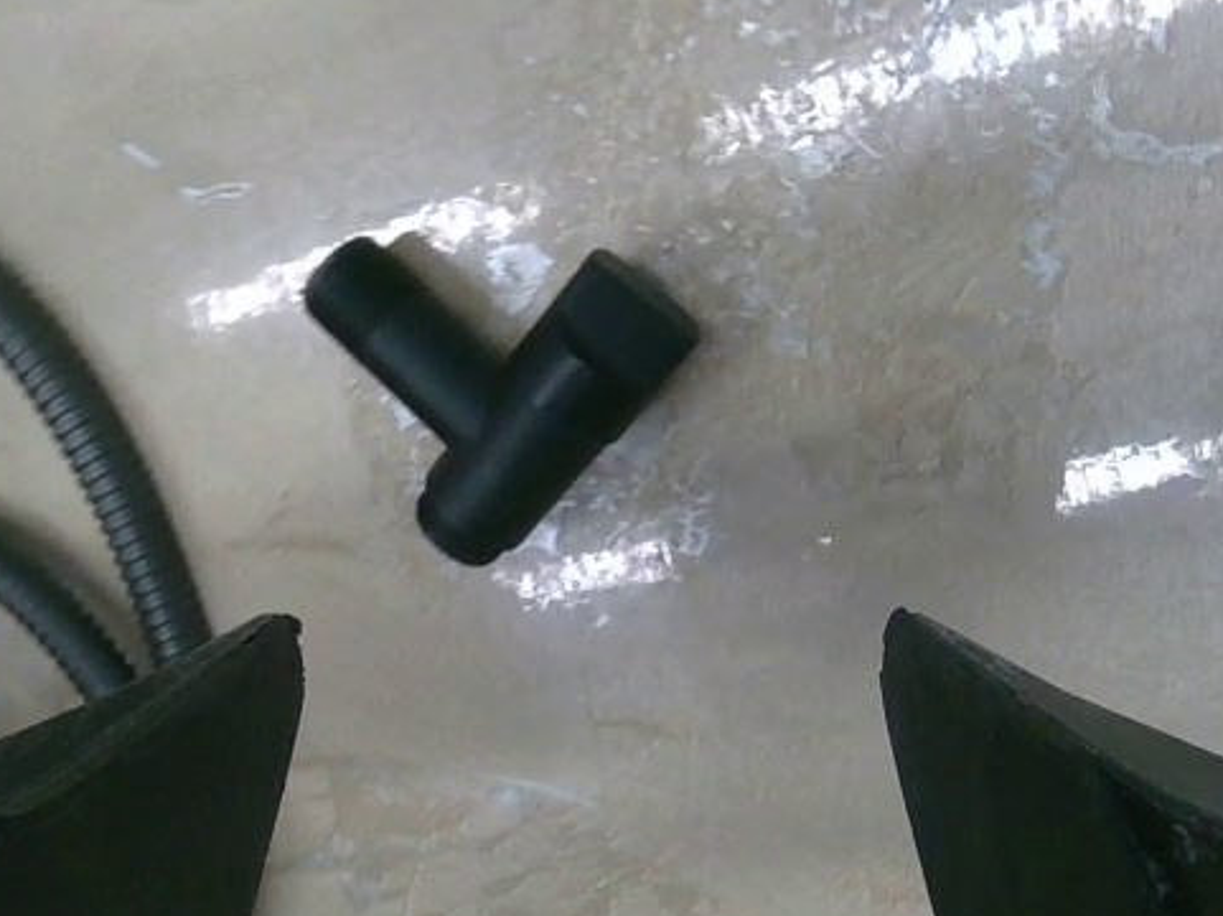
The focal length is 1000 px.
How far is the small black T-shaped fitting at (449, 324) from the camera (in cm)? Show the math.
Actual size ≈ 6.2 cm
Edges: (359, 240), (593, 458)
Apparent size = √((593 - 359)² + (458 - 240)²) = 320 px
Depth = focal length · actual size / apparent size = 1000 · 6.2 / 320 = 19.4 cm
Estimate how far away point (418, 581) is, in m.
0.225
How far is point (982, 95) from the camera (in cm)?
16.4
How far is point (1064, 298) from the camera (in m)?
0.170
